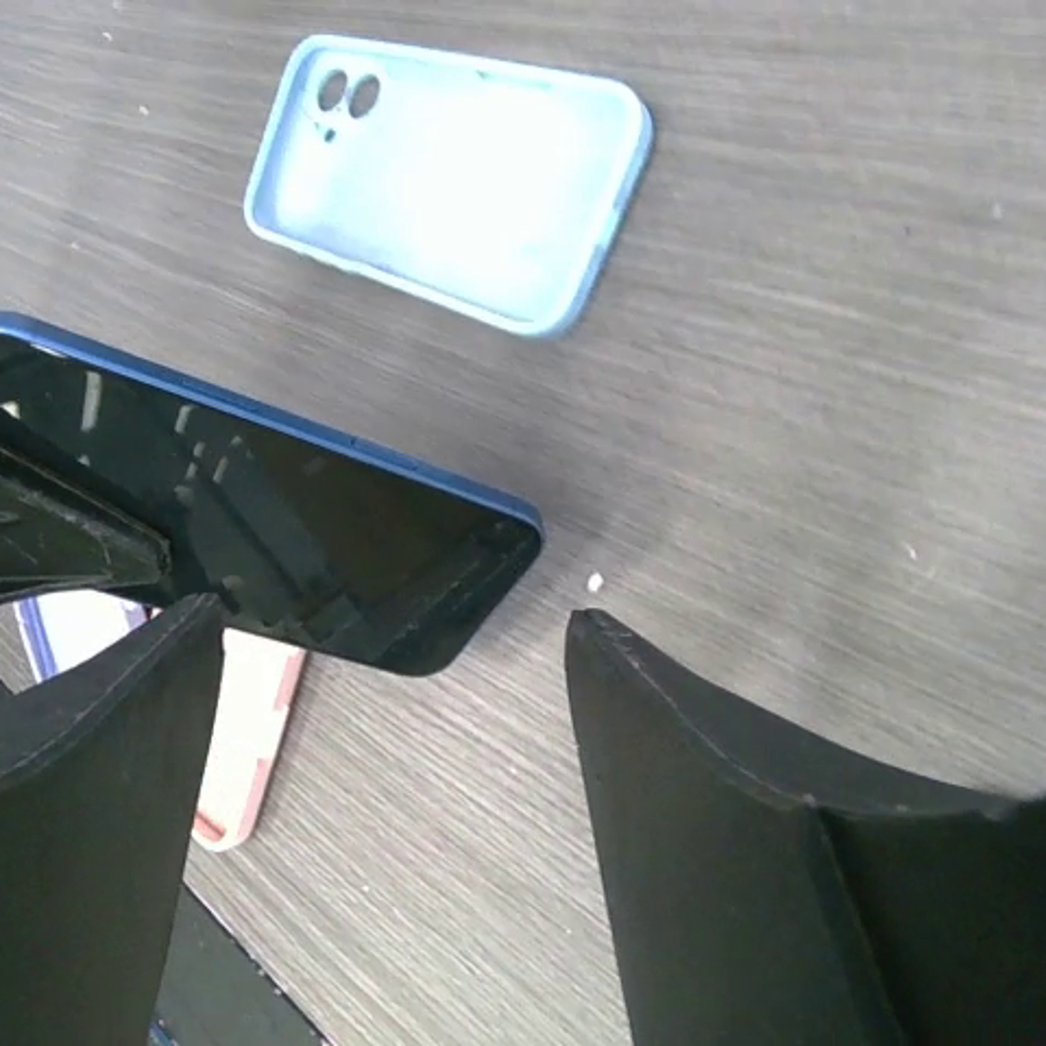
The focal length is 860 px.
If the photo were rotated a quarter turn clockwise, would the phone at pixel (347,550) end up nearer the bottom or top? top
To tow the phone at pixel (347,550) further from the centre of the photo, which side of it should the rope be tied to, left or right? left
